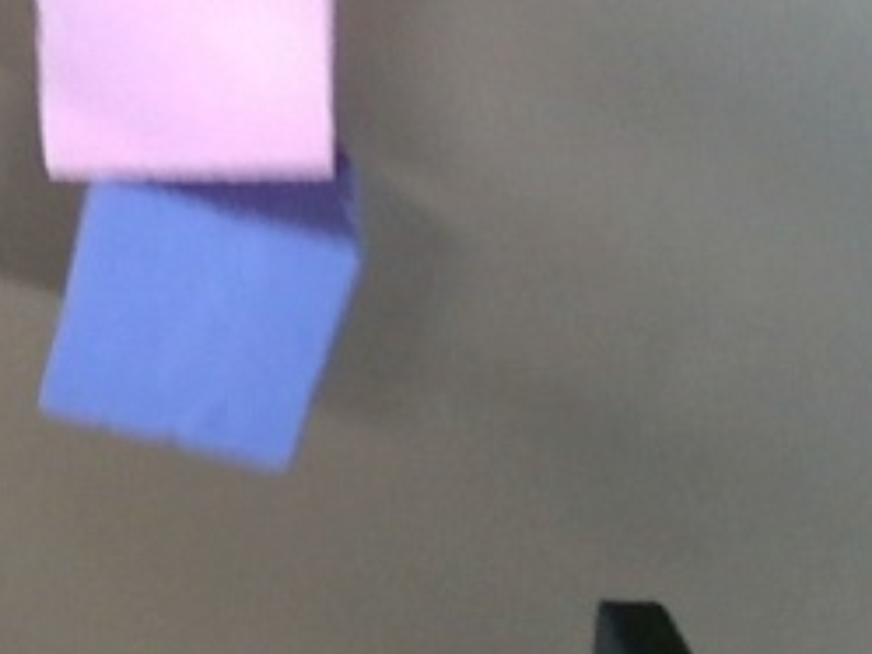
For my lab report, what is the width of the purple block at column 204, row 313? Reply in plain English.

5.9 centimetres wide.

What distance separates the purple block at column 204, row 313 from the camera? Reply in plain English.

Its depth is about 29.7 centimetres.

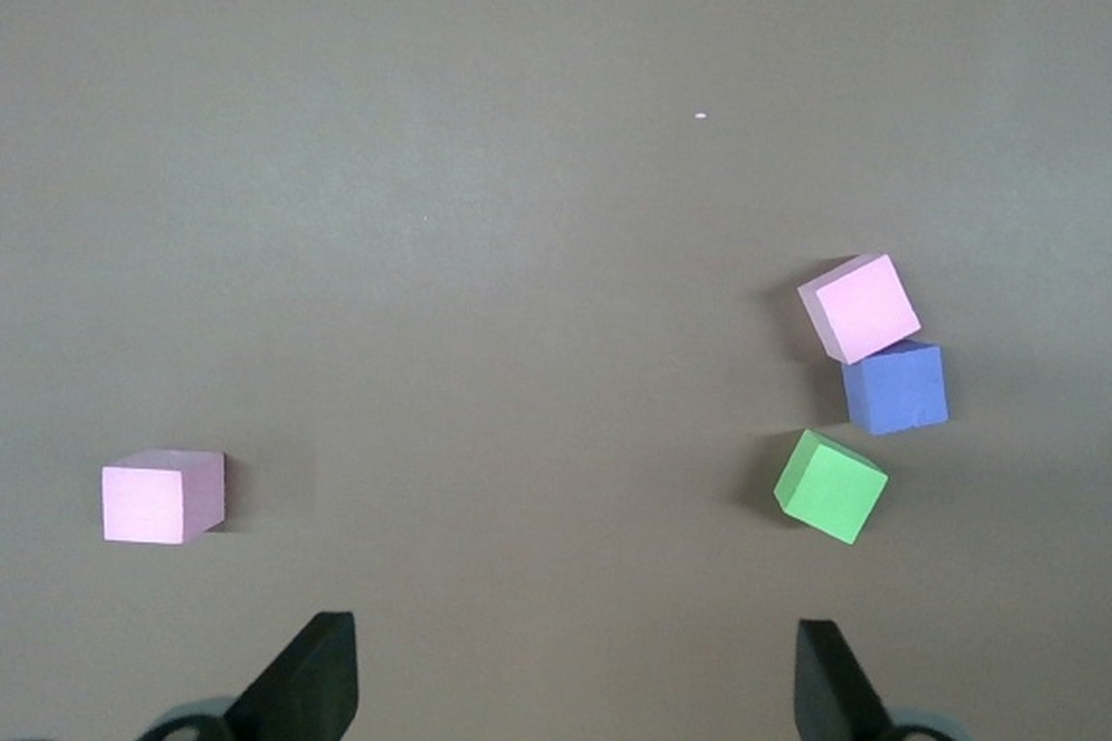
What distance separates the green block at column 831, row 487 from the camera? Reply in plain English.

Its depth is about 56.9 centimetres.

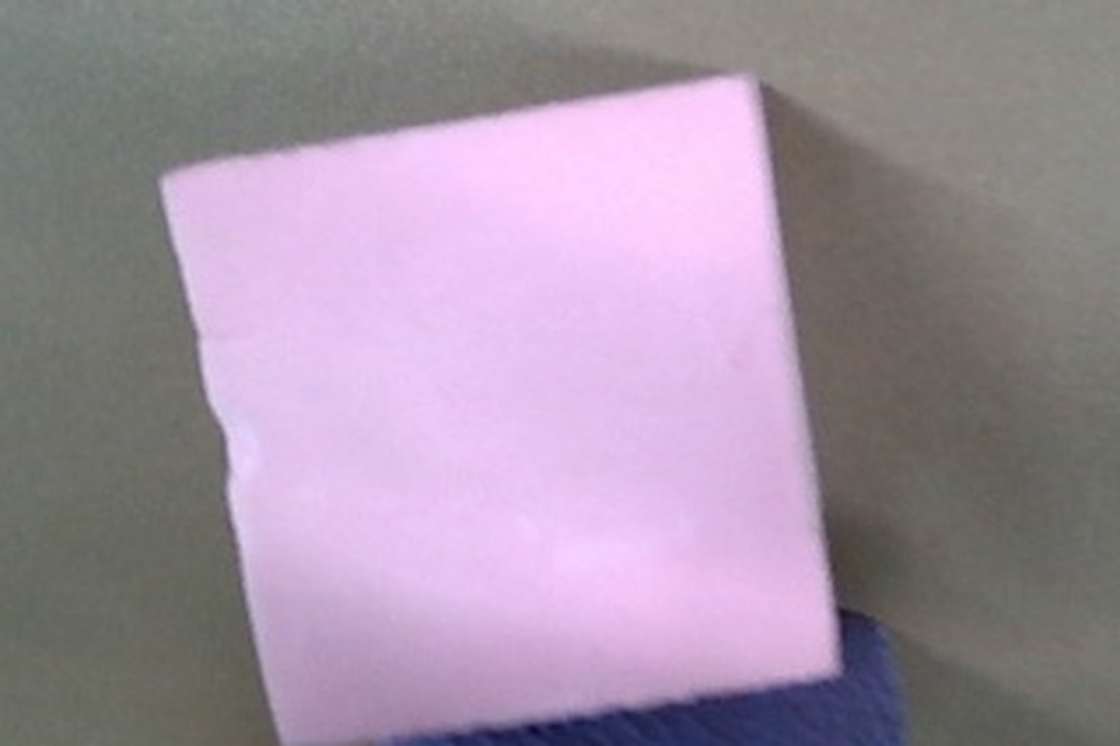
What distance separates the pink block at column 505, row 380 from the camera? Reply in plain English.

Its depth is about 13.5 centimetres.

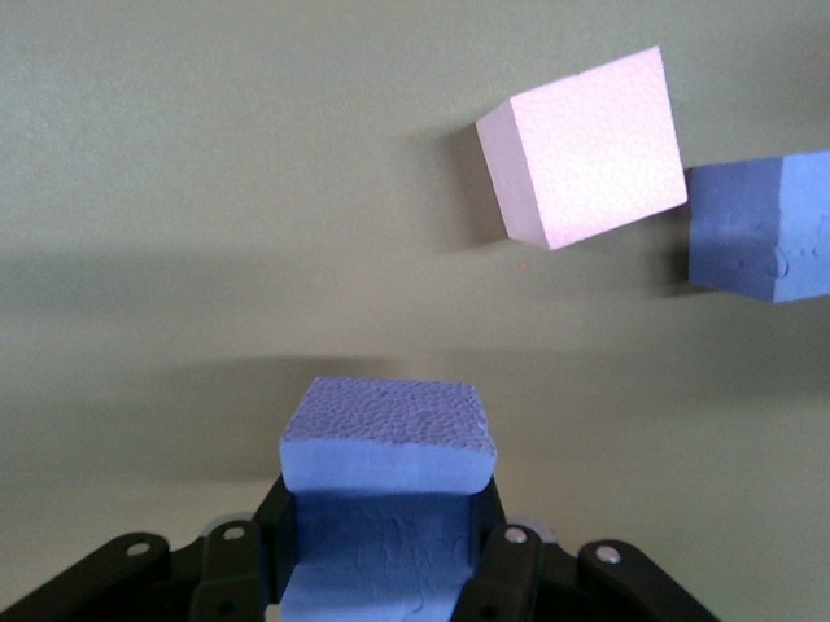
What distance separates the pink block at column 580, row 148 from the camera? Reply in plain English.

Its depth is about 18.8 centimetres.

